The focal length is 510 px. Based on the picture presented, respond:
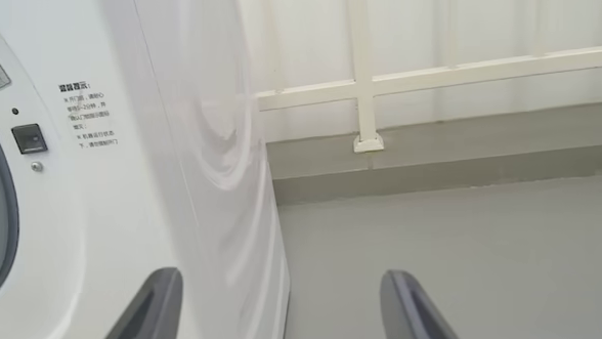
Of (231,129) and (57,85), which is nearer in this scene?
(57,85)

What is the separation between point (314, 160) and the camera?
1.335 metres

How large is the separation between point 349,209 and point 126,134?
0.915 metres

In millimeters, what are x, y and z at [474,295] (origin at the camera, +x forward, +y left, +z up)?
(865, -298, -219)

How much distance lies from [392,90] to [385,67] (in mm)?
65

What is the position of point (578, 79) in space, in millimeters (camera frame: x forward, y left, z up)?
(1385, -716, 228)

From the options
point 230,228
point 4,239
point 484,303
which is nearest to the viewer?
point 4,239

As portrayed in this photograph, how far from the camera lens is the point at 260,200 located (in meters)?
0.751

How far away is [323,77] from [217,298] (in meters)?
0.935

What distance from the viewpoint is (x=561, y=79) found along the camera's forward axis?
138.8 centimetres

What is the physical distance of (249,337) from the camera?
0.576 meters

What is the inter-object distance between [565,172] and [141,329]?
50.75 inches

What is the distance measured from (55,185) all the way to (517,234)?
0.897 metres

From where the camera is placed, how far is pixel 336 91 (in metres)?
1.308

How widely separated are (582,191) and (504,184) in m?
0.161

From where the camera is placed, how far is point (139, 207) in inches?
14.92

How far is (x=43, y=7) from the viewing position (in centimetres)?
32.7

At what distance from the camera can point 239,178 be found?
0.621 meters

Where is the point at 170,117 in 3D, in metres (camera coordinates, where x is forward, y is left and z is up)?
(0.414, 0.109, 0.042)

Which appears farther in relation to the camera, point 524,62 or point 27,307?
point 524,62

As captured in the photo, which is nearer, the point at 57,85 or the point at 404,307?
the point at 404,307

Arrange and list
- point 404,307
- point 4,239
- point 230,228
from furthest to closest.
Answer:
point 230,228 > point 4,239 > point 404,307

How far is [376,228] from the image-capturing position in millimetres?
1119
